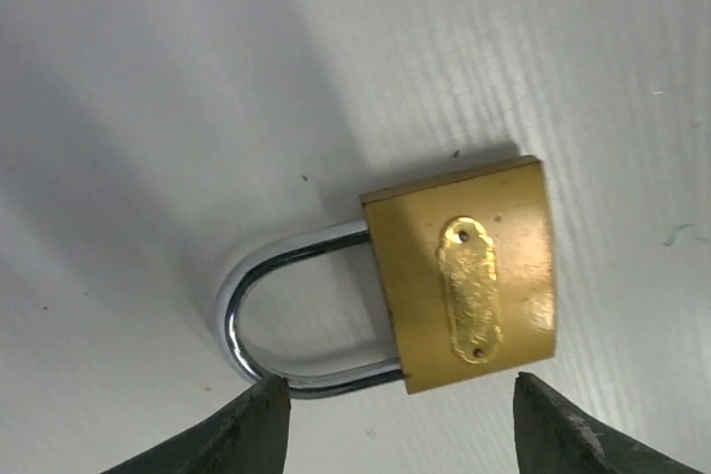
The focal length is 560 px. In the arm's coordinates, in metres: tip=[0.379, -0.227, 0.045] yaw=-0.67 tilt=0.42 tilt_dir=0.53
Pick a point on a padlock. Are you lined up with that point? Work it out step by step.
Padlock: at (465, 279)
Going straight down, the gripper lands at: (390, 346)
Gap right in the picture: about 0.021 m
Gap up in the picture: about 0.020 m
Picture right, in the arm's axes = (cos(yaw), sin(yaw)) = (cos(-0.67), sin(-0.67)) = (0.784, -0.621)
Picture up, in the arm's axes = (-sin(yaw), cos(yaw)) = (0.621, 0.784)
Move = gap right * picture right + gap up * picture up = 0.021 * (0.784, -0.621) + 0.020 * (0.621, 0.784) = (0.029, 0.003) m
New position = tip + move = (0.379, -0.227) + (0.029, 0.003) = (0.408, -0.224) m
Length of the move = sqrt(0.029^2 + 0.003^2) = 0.029 m
Lined up (within 0.02 m)? 0.029 >= 0.02, so no
